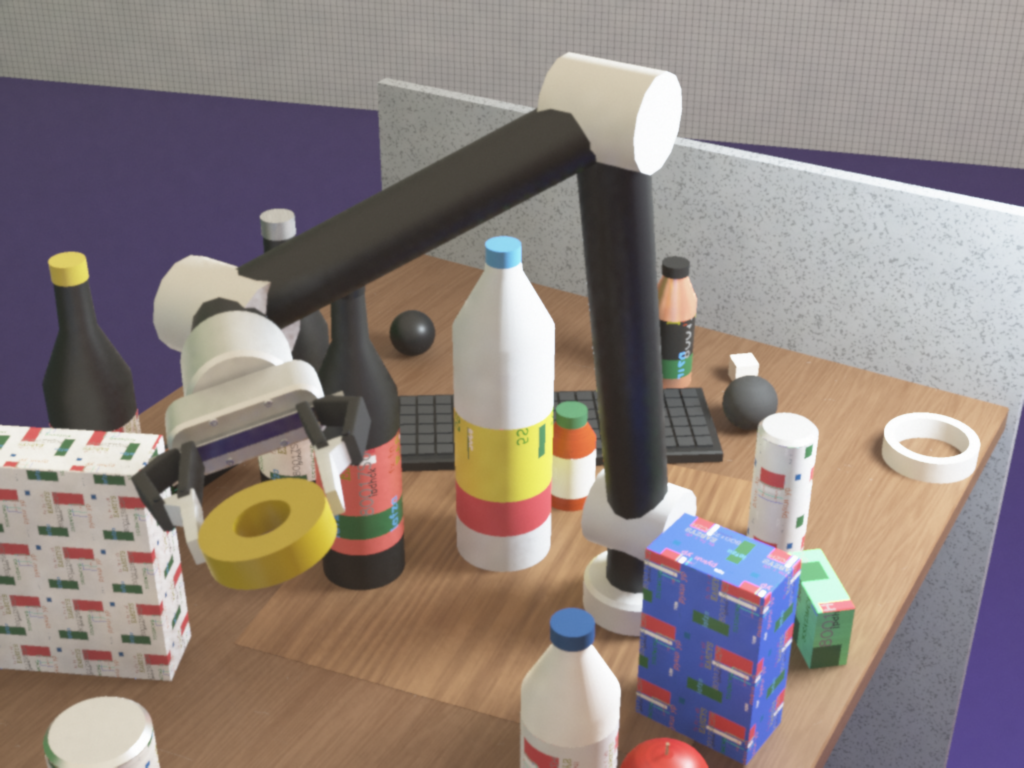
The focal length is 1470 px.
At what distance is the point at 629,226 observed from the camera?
1034 millimetres

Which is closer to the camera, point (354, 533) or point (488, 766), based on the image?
point (488, 766)

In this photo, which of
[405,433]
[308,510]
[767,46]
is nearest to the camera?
[308,510]

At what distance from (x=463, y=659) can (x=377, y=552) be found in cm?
13.0

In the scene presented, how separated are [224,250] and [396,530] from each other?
229.0cm

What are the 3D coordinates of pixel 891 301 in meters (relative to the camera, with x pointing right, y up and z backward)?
(0.416, 0.091, -1.617)

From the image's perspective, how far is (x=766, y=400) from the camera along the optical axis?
1.529 metres

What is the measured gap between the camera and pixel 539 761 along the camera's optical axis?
101.6 cm

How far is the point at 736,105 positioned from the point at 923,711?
248.1 centimetres

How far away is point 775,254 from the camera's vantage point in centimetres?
166.4

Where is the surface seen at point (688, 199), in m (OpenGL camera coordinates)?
(0.202, 0.211, -1.689)

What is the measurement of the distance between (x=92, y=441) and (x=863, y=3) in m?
3.106

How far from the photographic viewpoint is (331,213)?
3.673 m

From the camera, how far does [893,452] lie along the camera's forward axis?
1493 millimetres

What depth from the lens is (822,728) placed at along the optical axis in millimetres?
1183

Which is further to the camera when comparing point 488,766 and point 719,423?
point 719,423

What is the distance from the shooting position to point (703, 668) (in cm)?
112.9

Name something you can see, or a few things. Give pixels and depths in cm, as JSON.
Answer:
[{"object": "can", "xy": [782, 481], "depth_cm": 131.8}]
